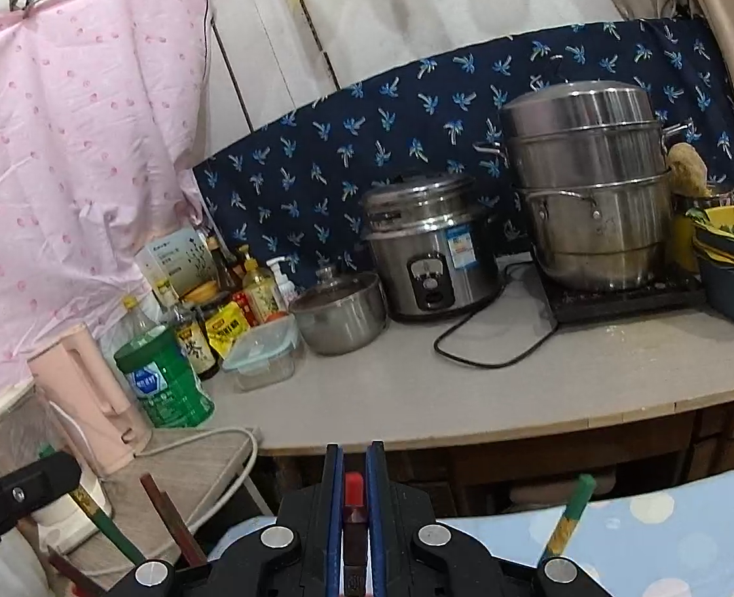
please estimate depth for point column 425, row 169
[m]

0.917 m

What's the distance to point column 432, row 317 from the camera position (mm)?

749 mm

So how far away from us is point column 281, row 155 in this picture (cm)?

99.6 cm

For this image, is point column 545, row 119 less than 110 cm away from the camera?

yes

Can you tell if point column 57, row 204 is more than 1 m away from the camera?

no

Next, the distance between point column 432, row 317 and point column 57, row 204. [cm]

81.2 cm

